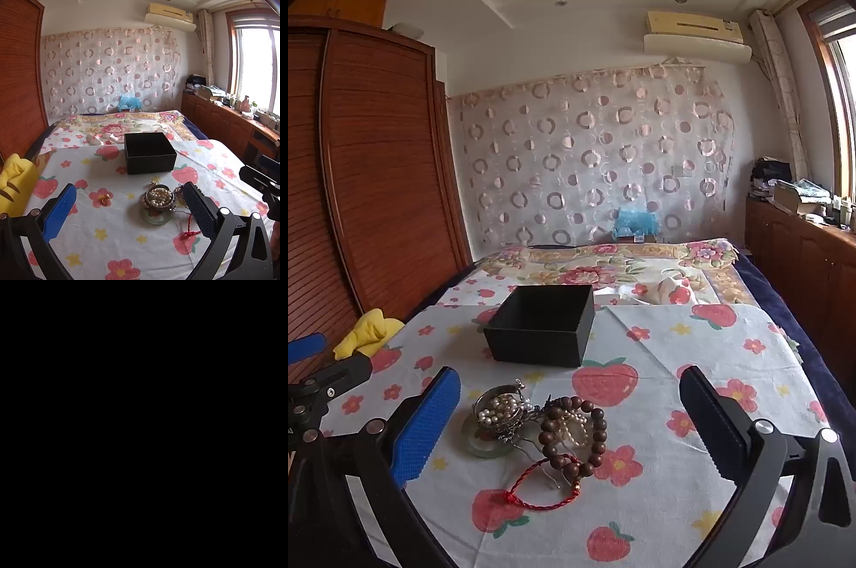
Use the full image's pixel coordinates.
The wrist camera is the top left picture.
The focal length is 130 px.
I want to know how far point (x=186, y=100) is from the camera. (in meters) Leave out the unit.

2.199

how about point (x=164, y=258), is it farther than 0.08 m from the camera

yes

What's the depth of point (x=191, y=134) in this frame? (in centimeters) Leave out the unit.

118.6

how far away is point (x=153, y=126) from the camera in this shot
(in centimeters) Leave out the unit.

129.3

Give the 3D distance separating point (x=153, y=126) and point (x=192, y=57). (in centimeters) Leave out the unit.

176.4

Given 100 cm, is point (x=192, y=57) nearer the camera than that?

no

